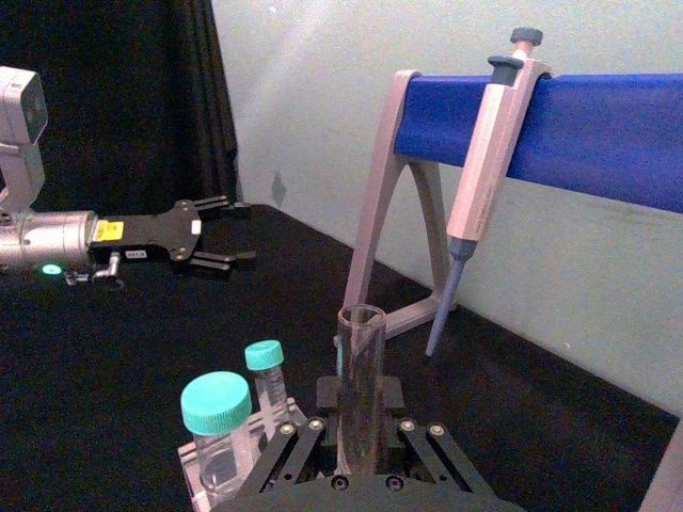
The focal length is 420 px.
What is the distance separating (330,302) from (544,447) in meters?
0.29

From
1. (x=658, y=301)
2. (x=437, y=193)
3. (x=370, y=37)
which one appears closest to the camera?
(x=658, y=301)

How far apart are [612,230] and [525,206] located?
0.08 meters

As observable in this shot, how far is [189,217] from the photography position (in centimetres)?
41.8

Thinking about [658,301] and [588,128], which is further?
[658,301]

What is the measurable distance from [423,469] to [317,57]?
2.121ft

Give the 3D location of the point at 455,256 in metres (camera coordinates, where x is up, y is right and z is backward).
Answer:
(0.000, 0.083, -0.300)

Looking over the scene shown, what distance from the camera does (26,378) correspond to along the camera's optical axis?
0.42m

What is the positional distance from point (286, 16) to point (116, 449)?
25.88 inches

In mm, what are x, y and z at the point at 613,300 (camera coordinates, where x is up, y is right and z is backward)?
(-39, 245, -373)

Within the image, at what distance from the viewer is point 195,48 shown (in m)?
0.91

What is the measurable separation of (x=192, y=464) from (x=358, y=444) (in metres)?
0.14

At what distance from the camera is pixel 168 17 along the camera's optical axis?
2.897 feet

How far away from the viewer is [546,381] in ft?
1.29

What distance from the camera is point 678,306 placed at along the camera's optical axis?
33.3cm

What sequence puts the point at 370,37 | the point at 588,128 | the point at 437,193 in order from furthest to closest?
the point at 370,37 → the point at 437,193 → the point at 588,128

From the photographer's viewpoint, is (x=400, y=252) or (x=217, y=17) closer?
(x=400, y=252)

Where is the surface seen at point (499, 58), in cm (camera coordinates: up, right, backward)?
(11.9, 9.7, -25.1)

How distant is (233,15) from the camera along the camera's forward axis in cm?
83.3

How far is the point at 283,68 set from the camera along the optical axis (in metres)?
0.74

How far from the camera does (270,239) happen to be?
0.74 meters

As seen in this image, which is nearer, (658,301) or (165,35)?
(658,301)

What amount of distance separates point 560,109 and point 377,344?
0.691 feet
